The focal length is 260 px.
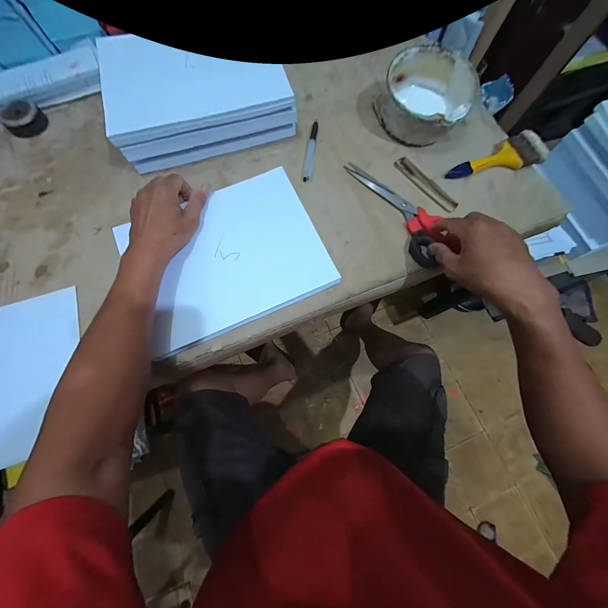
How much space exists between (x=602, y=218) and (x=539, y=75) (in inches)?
15.14

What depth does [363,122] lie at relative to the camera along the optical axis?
0.462m

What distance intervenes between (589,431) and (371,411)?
0.369 metres

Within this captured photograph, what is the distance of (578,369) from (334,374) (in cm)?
79.1

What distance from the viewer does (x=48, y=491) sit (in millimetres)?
195

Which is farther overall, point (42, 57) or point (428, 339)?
point (428, 339)

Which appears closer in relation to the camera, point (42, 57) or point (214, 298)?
point (214, 298)

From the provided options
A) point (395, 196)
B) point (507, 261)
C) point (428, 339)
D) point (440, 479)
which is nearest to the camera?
point (507, 261)

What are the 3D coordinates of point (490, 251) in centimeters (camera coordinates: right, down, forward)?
(20.8, -5.9, 28.7)

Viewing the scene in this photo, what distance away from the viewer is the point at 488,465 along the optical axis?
2.953 ft

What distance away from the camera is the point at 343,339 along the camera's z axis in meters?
1.030

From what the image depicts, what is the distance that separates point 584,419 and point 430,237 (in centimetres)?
27.3

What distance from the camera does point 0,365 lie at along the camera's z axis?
439mm

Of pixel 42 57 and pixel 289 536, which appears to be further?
pixel 42 57

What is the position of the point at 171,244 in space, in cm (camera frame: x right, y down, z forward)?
(-17.9, -8.0, 34.6)

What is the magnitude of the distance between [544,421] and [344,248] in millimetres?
326

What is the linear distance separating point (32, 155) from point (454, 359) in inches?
51.36

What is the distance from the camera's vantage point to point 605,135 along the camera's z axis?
1.825 ft

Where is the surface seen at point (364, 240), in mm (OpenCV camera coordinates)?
(93, -99, 397)

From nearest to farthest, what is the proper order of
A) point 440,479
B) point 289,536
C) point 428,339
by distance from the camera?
point 289,536 < point 440,479 < point 428,339

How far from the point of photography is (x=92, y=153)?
0.445m

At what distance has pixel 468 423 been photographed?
99.1 cm

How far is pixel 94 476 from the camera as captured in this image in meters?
0.217
